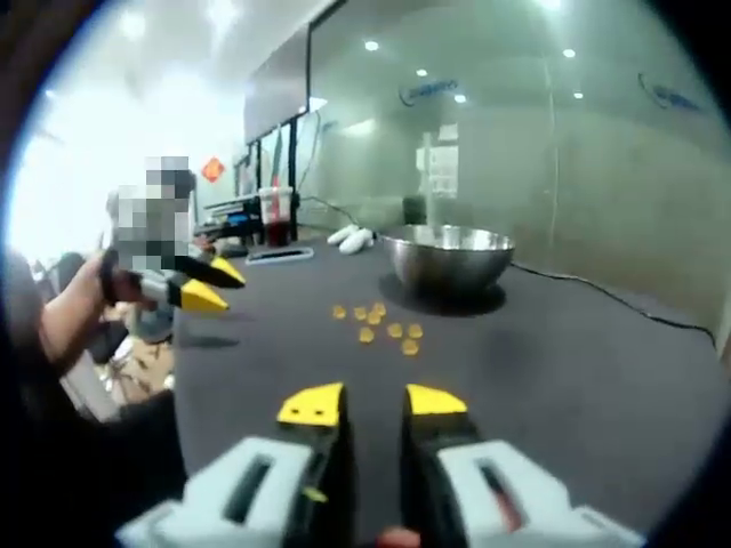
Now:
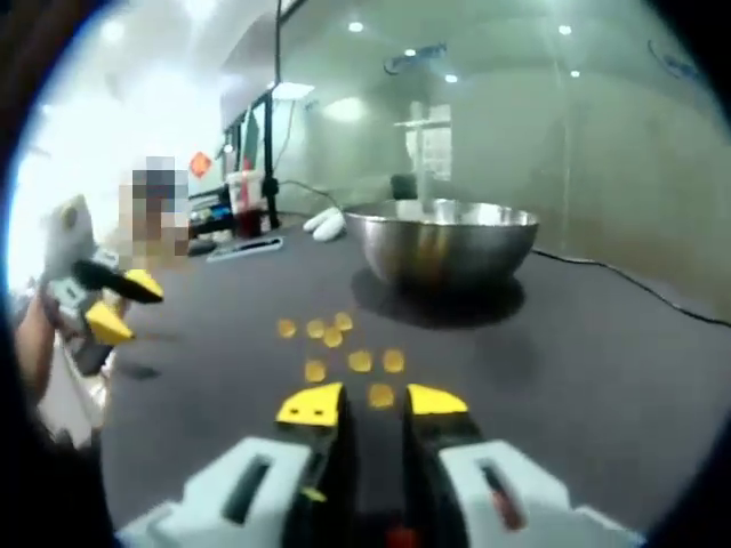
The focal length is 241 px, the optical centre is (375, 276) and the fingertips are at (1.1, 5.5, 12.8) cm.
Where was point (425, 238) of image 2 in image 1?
[436, 257]
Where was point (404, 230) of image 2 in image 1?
[422, 251]
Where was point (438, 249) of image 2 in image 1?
[446, 265]
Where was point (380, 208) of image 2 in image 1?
[403, 232]
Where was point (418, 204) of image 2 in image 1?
[430, 230]
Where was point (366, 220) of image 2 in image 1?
[396, 243]
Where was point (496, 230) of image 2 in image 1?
[485, 253]
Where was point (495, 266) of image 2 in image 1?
[482, 277]
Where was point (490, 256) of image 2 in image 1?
[480, 272]
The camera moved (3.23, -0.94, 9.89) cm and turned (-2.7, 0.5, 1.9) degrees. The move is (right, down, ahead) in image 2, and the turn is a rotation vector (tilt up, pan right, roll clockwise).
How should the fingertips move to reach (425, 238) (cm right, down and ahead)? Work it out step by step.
In image 1: (436, 257)
Lens distortion: too large to triangulate
Depth ≈ 15.1 cm
Right of the camera = (x − centre x) × depth / focal length = (425 − 375) × 15.1 / 241 = 3.1 cm
Down from the camera = (y − centre y) × depth / focal length = (238 − 276) × 15.1 / 241 = -2.4 cm
Offset = (right, down, depth) − fingertips = (3.1, -2.4, 15.1) − (1.1, 5.5, 12.8) = (2.0, -7.9, 2.3) cm
Between the fingers? no
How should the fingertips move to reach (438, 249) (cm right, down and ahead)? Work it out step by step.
In image 1: (446, 265)
Lens distortion: small
Without the rotation = (446, 265) rotated by (2.7, -0.5, -1.9) degrees = (443, 251)
Parallax in x = 443 − 438 = 5 px, too small to triangulate
Depth ≈ 15.3 cm
Right of the camera = (x − centre x) × depth / focal length = (438 − 375) × 15.3 / 241 = 4.0 cm
Down from the camera = (y − centre y) × depth / focal length = (249 − 276) × 15.3 / 241 = -1.7 cm
Offset = (right, down, depth) − fingertips = (4.0, -1.7, 15.3) − (1.1, 5.5, 12.8) = (2.9, -7.2, 2.5) cm
Between the fingers? no
